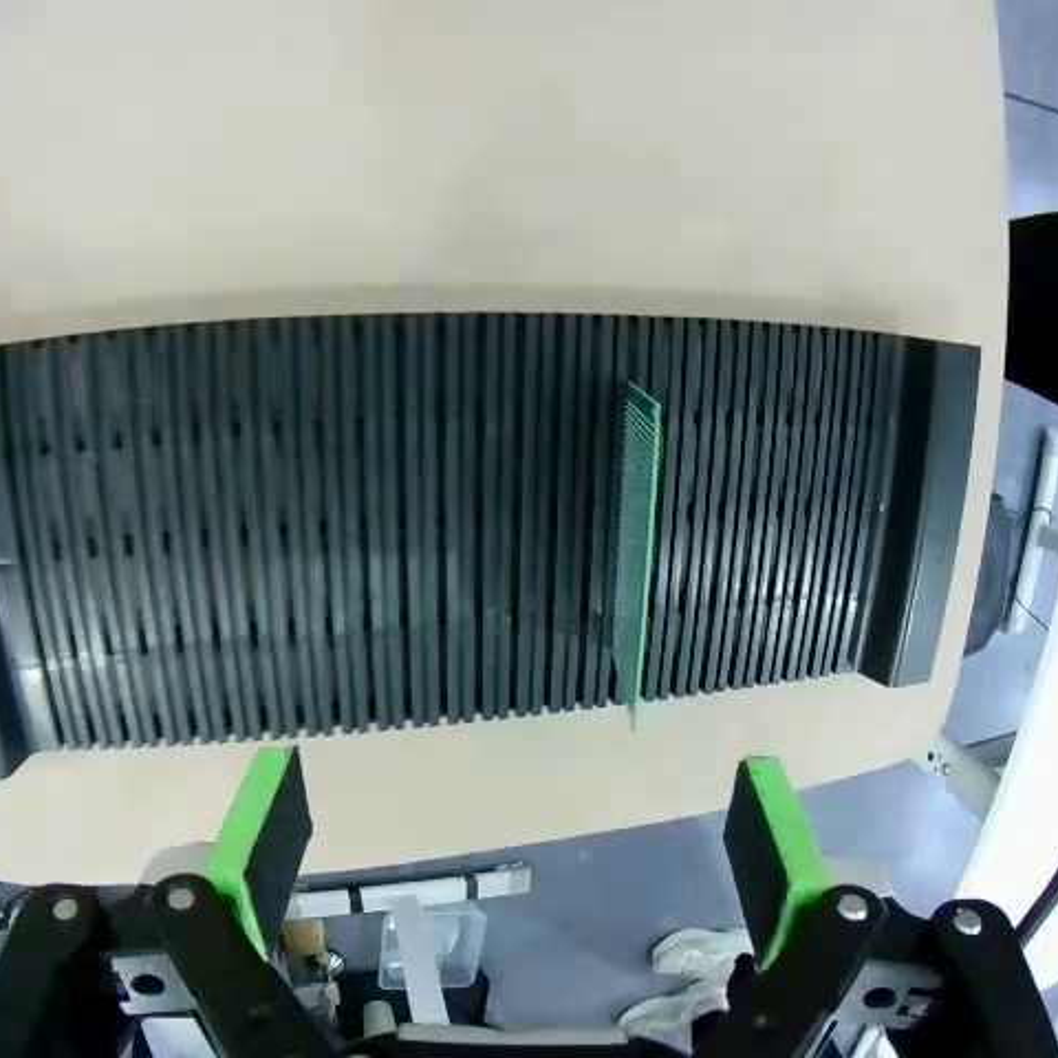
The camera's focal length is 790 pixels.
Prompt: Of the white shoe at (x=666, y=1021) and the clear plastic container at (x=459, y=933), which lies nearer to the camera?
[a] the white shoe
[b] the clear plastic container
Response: [b]

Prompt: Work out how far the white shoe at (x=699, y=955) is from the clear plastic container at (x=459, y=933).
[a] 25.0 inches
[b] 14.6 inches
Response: [a]

